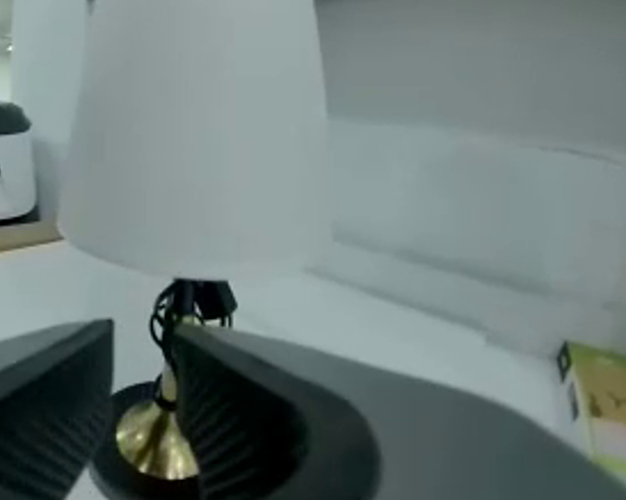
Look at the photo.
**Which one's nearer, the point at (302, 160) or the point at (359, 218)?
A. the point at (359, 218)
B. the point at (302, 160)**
B.

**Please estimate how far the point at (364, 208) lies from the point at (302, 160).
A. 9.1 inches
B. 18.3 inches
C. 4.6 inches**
B.

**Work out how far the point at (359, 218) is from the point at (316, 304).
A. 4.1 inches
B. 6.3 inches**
B.

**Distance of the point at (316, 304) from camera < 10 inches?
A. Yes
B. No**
B.

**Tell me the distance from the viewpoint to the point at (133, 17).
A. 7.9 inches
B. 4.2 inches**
B.

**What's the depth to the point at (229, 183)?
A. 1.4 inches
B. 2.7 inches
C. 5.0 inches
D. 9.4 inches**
C.

